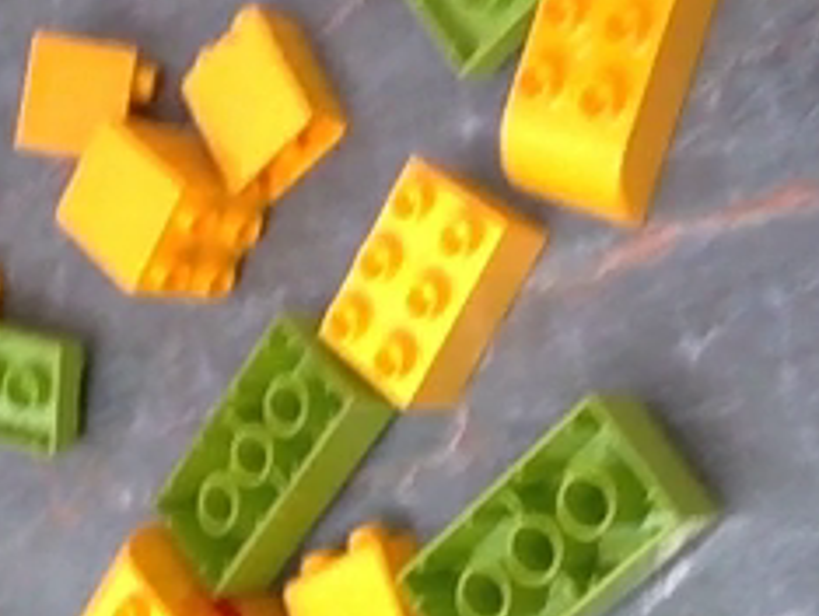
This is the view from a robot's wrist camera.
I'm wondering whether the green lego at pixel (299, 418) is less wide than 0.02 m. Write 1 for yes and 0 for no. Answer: 0
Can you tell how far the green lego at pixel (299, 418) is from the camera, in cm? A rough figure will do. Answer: Approximately 32 cm.
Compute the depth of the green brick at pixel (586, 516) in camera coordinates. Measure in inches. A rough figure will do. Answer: It's about 11 in away.
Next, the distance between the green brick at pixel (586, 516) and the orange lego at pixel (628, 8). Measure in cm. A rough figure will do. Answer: I get 11 cm.
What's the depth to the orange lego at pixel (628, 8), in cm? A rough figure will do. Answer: The camera is 28 cm from the orange lego at pixel (628, 8).
